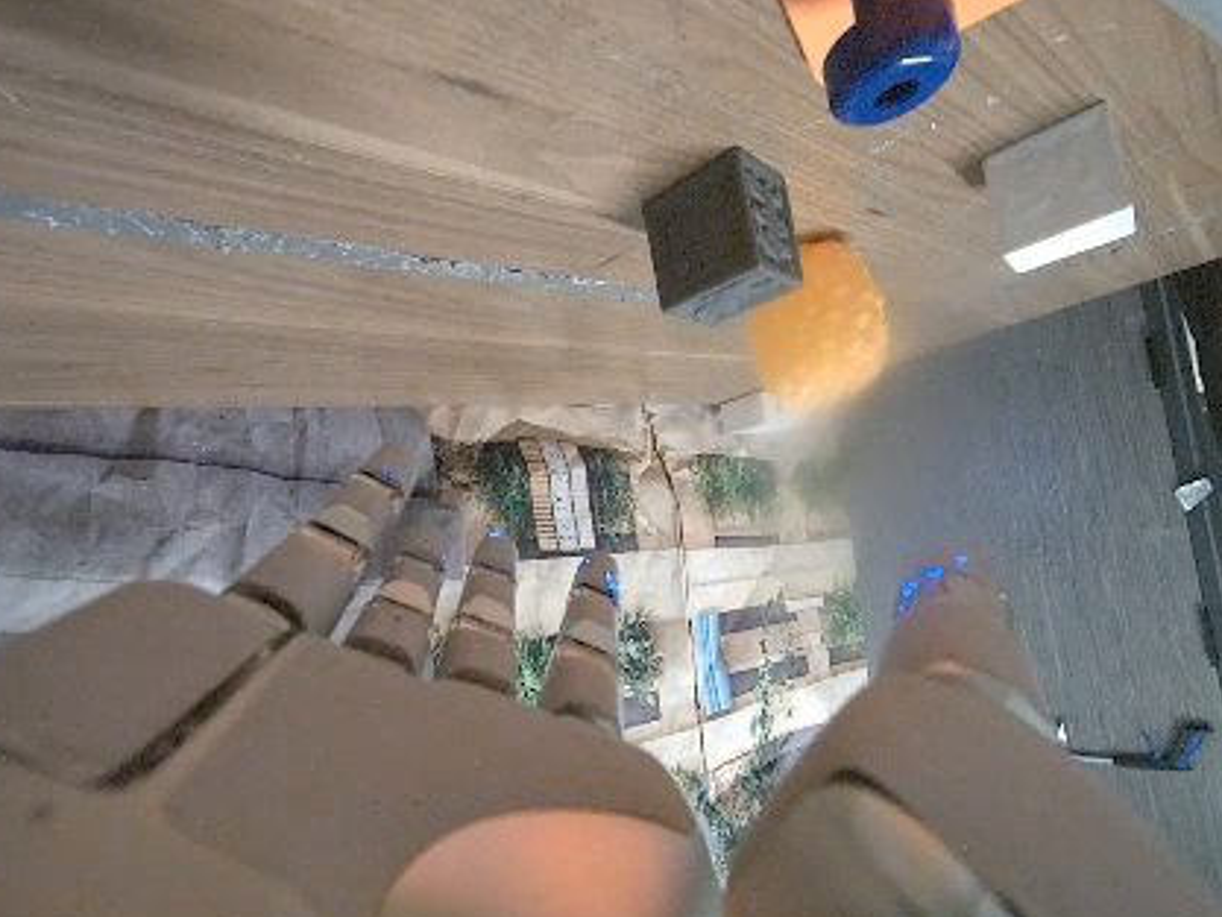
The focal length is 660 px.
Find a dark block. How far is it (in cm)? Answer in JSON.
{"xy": [725, 227], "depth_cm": 29.8}
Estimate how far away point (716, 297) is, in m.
0.315
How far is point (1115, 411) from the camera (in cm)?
191.2
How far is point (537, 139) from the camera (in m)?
0.258
